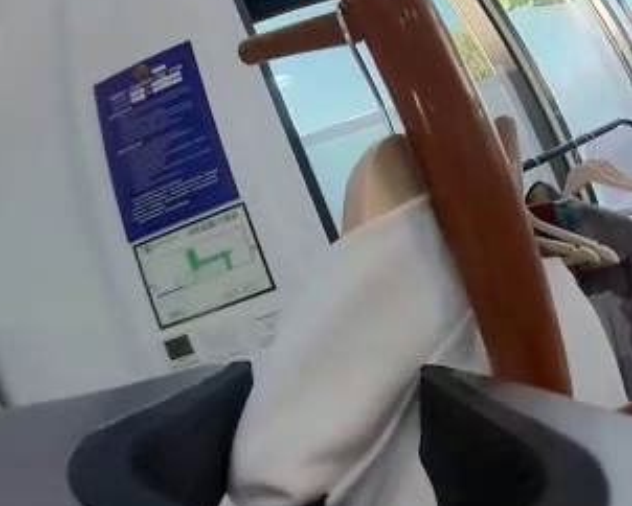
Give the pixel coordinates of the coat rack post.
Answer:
(434, 118)

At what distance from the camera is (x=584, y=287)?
0.599 m

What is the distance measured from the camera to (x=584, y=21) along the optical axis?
1.006 metres

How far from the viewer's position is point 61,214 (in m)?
0.715

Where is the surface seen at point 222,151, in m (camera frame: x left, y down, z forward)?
(0.219, -0.231, 0.695)

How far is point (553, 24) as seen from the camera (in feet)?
3.327

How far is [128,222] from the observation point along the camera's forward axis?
0.704 meters

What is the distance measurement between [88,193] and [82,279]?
0.219 m

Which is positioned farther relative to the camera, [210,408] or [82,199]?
[82,199]

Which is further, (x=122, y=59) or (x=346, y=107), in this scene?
(x=346, y=107)

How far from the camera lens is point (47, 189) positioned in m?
0.715

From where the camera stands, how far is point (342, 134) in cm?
104.6

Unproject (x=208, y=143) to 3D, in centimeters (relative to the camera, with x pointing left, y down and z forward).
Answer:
(25.6, -25.2, 69.4)

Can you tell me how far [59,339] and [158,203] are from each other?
0.488 meters

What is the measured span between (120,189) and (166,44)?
398 millimetres

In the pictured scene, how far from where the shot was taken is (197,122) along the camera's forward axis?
2.268ft

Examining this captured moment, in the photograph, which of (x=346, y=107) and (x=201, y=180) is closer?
(x=201, y=180)

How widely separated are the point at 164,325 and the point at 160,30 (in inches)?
30.14
